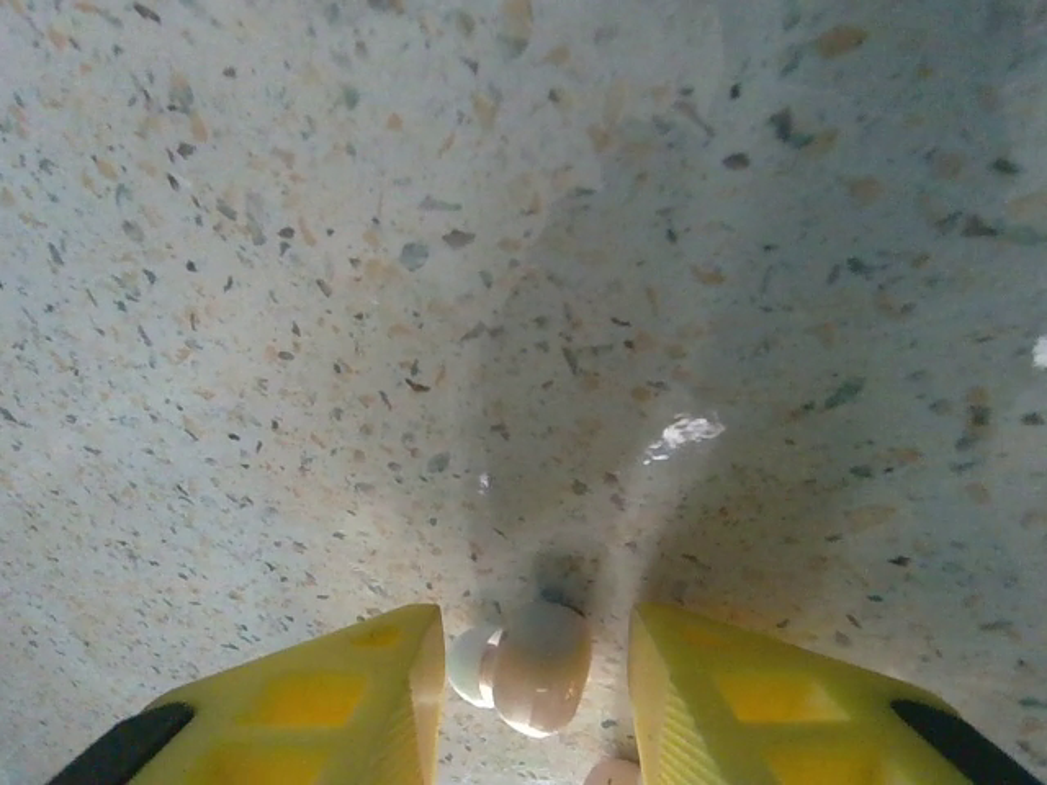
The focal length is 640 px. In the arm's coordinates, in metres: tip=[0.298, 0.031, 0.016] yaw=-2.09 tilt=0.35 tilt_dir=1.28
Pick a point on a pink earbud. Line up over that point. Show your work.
Pink earbud: pixel (545, 668)
Where the gripper would land: (535, 636)
Error right in the image ≈ 0.002 m
Error up in the image ≈ -0.002 m
Image right, in the arm's axes = (cos(yaw), sin(yaw)) = (cos(-2.09), sin(-2.09)) = (-0.496, -0.868)
Image up, in the arm's axes = (-sin(yaw), cos(yaw)) = (0.868, -0.496)
Move = error right × image right + error up × image up = 0.002 × (-0.496, -0.868) + (-0.002) × (0.868, -0.496) = (-0.003, -0.001) m
New position = tip + move = (0.298, 0.031) + (-0.003, -0.001) = (0.295, 0.030) m
Length of the move = √((-0.003)² + (-0.001)²) = 0.003 m
Lined up to begin with (within 0.02 m)? 0.003 < 0.02, so yes
